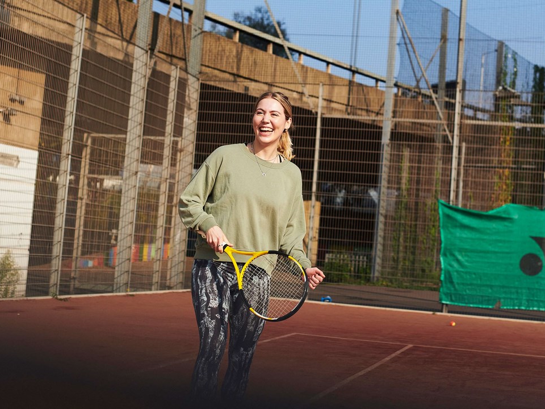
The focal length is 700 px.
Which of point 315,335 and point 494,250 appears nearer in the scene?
point 315,335

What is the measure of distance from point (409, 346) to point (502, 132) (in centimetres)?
663

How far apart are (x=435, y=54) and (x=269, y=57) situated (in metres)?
3.60

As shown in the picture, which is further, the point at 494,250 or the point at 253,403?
the point at 494,250

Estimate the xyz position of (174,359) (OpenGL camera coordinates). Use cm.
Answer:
(-73, -116, -525)

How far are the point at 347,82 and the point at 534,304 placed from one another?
7.62 m

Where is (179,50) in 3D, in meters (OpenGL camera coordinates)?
(-1.67, 2.75, -12.52)

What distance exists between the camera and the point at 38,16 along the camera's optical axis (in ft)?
27.0

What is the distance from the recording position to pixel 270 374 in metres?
4.92

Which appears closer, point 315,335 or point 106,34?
point 315,335

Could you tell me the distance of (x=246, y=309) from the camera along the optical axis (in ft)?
10.1

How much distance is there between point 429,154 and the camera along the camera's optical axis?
38.3ft

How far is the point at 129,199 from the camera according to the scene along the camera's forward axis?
10230mm

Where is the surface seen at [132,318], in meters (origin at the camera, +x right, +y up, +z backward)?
(-1.52, -1.24, -7.60)

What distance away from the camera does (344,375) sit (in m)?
5.13

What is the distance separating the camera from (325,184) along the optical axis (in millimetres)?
17307

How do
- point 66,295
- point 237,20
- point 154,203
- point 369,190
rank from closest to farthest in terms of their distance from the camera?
point 66,295
point 154,203
point 369,190
point 237,20

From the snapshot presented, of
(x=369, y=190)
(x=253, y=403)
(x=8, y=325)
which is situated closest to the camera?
(x=253, y=403)

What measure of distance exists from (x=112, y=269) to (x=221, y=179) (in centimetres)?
745

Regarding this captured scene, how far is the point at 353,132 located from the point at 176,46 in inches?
177

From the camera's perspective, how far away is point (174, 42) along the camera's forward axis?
488 inches

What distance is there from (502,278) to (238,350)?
25.1ft

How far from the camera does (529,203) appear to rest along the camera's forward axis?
1246cm
